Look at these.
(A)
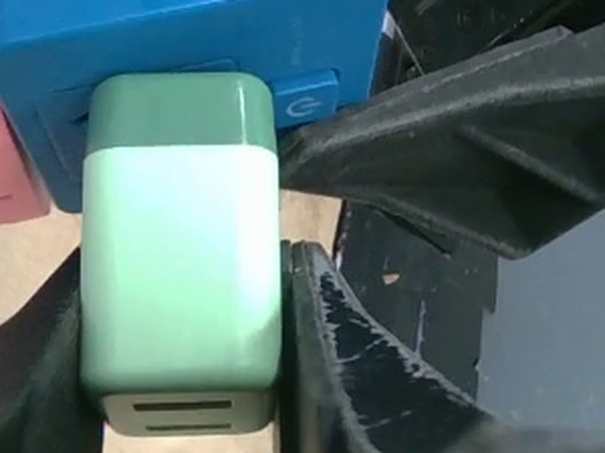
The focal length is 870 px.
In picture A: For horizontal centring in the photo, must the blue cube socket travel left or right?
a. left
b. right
b.
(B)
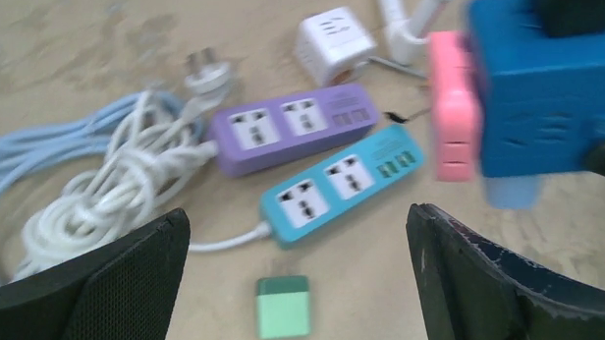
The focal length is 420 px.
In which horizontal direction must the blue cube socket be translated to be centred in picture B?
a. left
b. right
a.
